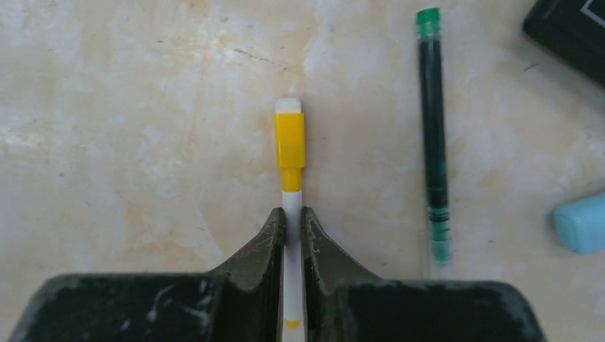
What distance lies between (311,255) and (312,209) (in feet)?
0.19

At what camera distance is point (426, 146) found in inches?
5.52

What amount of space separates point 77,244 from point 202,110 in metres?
0.10

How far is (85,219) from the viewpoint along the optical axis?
15.5 centimetres

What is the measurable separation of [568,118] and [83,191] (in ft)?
0.77

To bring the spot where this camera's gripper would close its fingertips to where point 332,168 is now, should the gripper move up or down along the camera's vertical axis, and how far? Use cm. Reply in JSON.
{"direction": "up", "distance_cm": 2.3}

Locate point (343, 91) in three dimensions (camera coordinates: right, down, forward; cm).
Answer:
(1.9, -3.7, 14.0)

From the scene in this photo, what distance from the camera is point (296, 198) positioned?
0.468 ft

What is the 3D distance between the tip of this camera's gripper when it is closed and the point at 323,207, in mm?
15

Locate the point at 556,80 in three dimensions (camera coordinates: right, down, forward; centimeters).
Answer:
(11.5, -4.2, 13.8)

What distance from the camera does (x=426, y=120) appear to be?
13.7 cm

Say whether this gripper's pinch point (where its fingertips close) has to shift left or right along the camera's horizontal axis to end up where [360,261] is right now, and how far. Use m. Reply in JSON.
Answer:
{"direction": "right", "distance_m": 0.033}

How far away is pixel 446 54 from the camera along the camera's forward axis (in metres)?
0.14

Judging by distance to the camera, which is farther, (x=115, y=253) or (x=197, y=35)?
(x=115, y=253)

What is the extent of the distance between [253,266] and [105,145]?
112 millimetres

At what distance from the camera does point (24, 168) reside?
5.89 inches

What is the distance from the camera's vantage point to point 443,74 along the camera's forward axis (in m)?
0.14

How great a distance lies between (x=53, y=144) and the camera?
0.483ft

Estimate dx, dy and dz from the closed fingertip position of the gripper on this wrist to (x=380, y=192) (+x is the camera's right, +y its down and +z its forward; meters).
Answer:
(0.042, -0.011, 0.001)

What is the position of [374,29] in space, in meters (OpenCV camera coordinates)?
(0.031, -0.063, 0.135)

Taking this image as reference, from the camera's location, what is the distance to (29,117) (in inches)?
5.70

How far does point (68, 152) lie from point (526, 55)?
218 mm

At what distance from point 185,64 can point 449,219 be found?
14.6 centimetres
